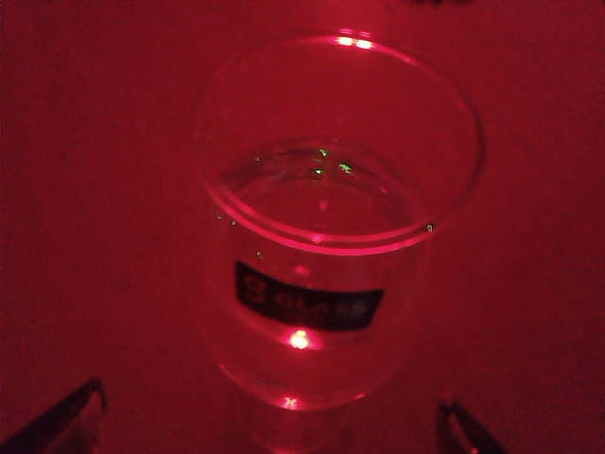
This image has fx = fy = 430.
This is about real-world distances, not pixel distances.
> what is distance between pixel 337,222 and pixel 566,23
No need to be exact. Don't use digits.
three hundred ninety-four millimetres
> Is it the case that pixel 255,150 is closer to the camera than pixel 61,241?
no
> Which is the more distant of pixel 367,196 and pixel 566,23?
pixel 566,23
